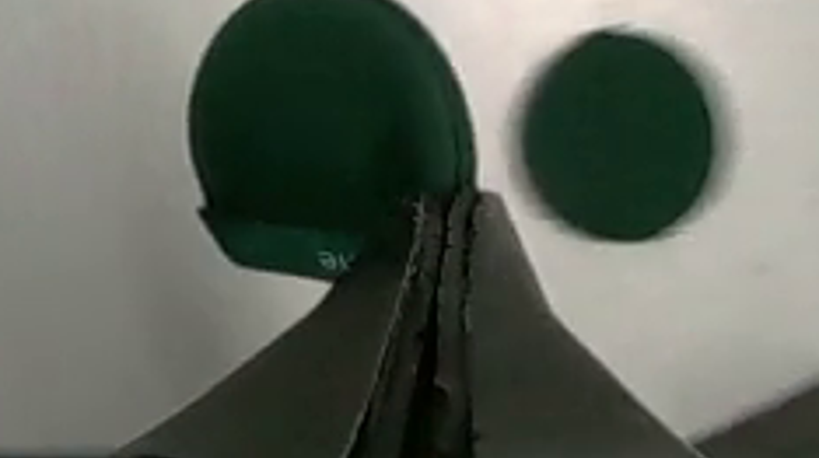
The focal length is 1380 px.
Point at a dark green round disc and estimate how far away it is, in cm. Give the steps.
Position in the image: (621, 124)
Edges: (619, 33), (619, 239)
Apparent size = 239 - 33 = 206 px
True size ≈ 5.2 cm
Depth = focal length · true size / apparent size = 1380 · 5.2 / 206 = 34.8 cm
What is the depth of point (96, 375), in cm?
33.2
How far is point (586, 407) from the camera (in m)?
0.088
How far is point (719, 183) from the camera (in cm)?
35.2
